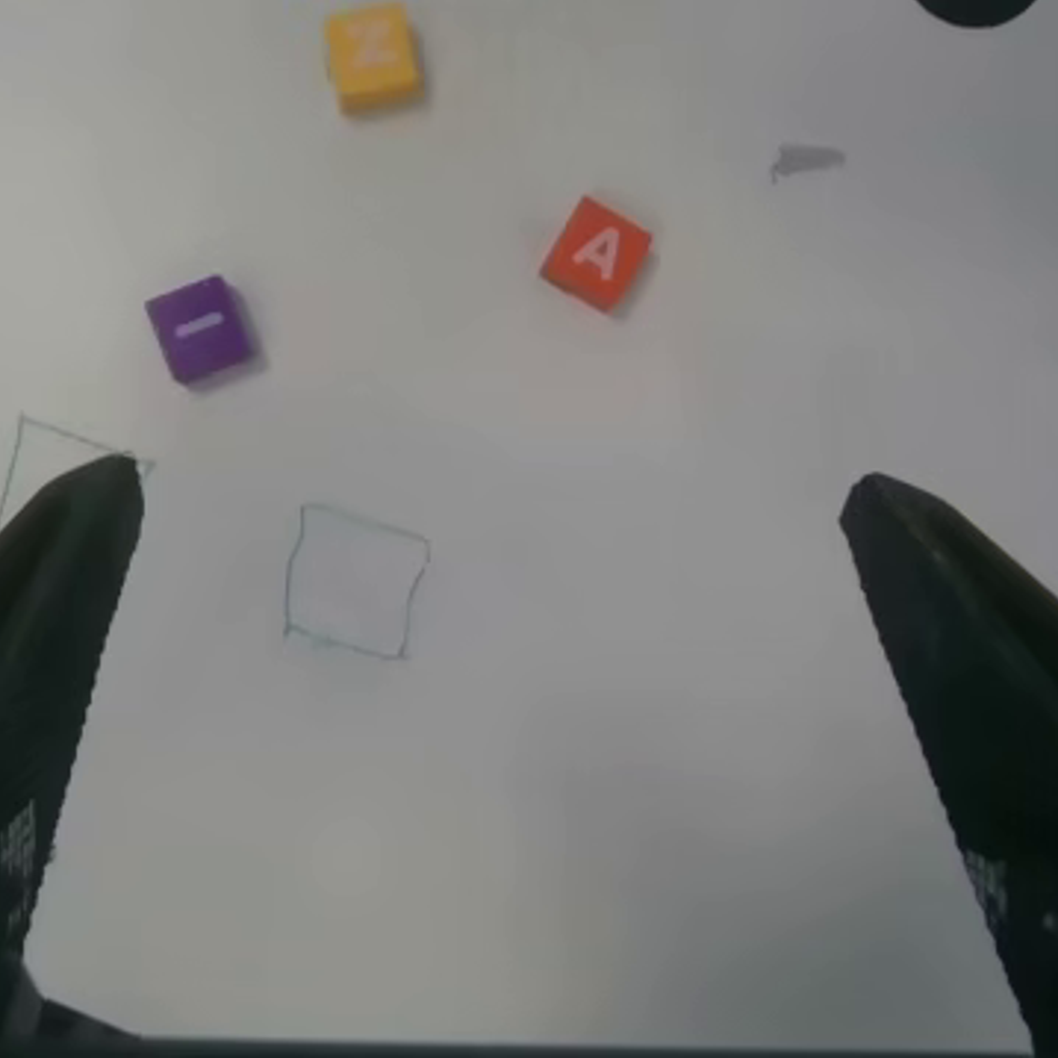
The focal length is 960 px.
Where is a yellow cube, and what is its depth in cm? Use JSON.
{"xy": [381, 75], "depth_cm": 34.3}
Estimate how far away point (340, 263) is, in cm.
36.0
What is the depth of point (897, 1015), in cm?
36.8
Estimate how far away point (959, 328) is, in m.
0.366
